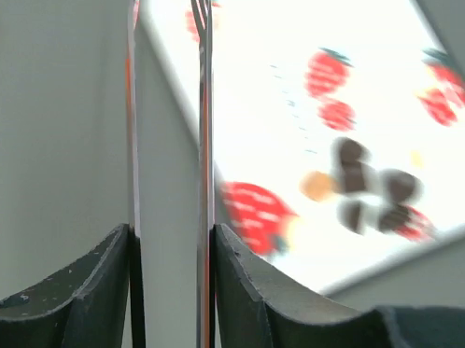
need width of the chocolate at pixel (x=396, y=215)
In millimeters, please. Around 20 millimetres, I'd say.
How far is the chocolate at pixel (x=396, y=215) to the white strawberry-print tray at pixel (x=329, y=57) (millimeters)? About 169 millimetres.
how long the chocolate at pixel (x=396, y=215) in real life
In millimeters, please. About 32 millimetres.
